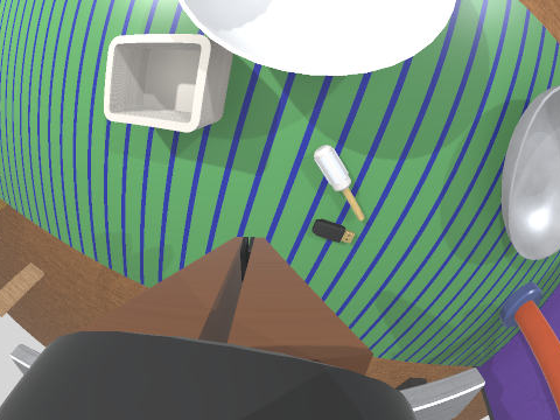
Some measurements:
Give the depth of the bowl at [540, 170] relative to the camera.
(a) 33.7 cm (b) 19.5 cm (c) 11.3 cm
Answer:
b
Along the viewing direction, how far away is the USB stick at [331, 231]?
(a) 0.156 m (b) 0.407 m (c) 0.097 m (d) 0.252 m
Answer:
d
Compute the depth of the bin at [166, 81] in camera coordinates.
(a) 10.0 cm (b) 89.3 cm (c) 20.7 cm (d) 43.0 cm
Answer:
c
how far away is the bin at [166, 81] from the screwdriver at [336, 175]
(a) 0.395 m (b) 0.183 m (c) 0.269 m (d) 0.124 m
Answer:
b
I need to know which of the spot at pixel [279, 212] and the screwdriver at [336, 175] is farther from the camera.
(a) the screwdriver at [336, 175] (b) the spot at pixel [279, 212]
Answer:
b
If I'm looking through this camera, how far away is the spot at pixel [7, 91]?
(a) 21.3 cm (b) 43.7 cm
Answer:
a
